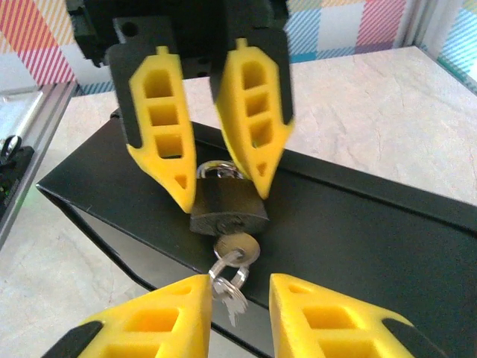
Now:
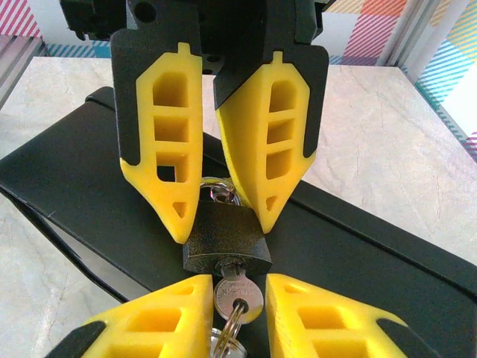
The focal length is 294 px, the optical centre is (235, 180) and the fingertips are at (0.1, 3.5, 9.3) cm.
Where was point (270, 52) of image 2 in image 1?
[233, 40]
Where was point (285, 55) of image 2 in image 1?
[247, 40]
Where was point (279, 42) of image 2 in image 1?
[239, 30]
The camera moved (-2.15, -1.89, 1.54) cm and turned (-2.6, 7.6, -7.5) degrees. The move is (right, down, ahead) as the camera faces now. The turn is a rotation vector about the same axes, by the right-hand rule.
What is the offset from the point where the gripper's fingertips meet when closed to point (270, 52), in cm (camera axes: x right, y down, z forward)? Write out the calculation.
In image 1: (233, 40)
Lens distortion: small
With the camera's turn undone = (233, 40) rotated by (2.6, -7.6, 7.5) degrees = (213, 21)
Shift in x = 213 - 270 = -57 px
Pixels from centre = 213 - 235 = -22 px
Depth = (focal length * move right - pixels from centre * move ahead) / shift = (294 * (-2.15) - (-22) * 1.54) / (-57) = (-632.1 - (-33.88)) / (-57) = -598.22 / (-57) = 10.5 cm
Right of the camera = (x - centre x) * depth / focal length = (270 - 235) * 10.5 / 294 = 1.2 cm
Down from the camera = (y - centre y) * depth / focal length = (52 - 180) * 10.5 / 294 = -4.6 cm
Offset = (right, down, depth) - fingertips = (1.2, -4.6, 10.5) - (0.1, 3.5, 9.3) = (1.1, -8.1, 1.2) cm
If I closed now, would that point be between the fingertips? no
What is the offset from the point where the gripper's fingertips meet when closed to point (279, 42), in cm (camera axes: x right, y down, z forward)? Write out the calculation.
In image 1: (239, 30)
Lens distortion: small
With the camera's turn undone = (239, 30) rotated by (2.6, -7.6, 7.5) degrees = (221, 12)
Shift in x = 221 - 279 = -58 px
Pixels from centre = 221 - 235 = -14 px
Depth = (focal length * move right - pixels from centre * move ahead) / shift = (294 * (-2.15) - (-14) * 1.54) / (-58) = (-632.1 - (-21.56)) / (-58) = -610.54 / (-58) = 10.5 cm
Right of the camera = (x - centre x) * depth / focal length = (279 - 235) * 10.5 / 294 = 1.6 cm
Down from the camera = (y - centre y) * depth / focal length = (42 - 180) * 10.5 / 294 = -4.9 cm
Offset = (right, down, depth) - fingertips = (1.6, -4.9, 10.5) - (0.1, 3.5, 9.3) = (1.5, -8.4, 1.2) cm
If I closed now, would that point be between the fingertips? no
